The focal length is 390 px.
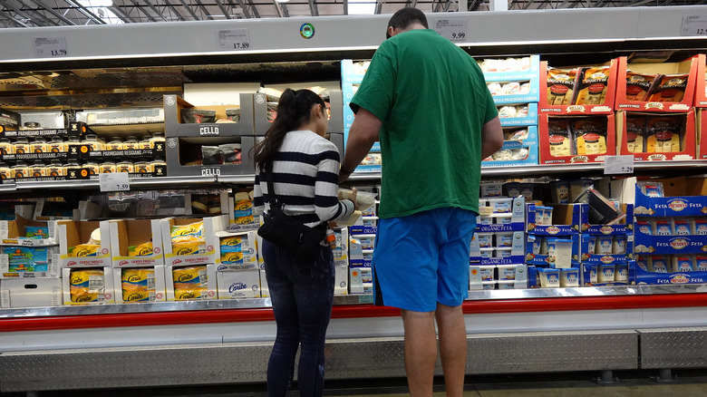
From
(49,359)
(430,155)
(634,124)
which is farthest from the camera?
(634,124)

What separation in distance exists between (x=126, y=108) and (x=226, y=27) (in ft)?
3.70

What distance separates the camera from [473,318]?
219 cm

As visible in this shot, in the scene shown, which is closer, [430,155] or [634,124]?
[430,155]

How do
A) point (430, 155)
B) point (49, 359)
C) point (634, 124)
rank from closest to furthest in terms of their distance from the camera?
1. point (430, 155)
2. point (49, 359)
3. point (634, 124)

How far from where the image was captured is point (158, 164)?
234 cm

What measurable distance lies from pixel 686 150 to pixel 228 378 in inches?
117

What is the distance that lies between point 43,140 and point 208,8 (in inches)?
472

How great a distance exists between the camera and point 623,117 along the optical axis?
2312 mm

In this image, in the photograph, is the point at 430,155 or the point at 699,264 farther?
the point at 699,264

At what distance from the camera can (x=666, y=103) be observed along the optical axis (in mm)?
2352

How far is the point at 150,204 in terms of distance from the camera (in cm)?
276

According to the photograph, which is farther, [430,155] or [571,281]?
[571,281]

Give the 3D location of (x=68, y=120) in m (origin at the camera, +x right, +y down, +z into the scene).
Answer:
(-1.88, -0.52, 2.58)

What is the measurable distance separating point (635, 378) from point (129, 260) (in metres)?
2.99

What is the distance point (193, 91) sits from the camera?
267 centimetres

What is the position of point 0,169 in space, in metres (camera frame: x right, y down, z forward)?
(-2.07, -0.17, 2.30)

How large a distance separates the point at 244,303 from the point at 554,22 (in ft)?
7.67

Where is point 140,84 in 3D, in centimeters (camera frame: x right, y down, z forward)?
(-150, -80, 276)

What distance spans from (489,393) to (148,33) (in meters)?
2.71

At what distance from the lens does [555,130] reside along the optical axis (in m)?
2.48

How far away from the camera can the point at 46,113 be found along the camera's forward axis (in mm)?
2590

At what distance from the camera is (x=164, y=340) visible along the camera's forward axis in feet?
7.09
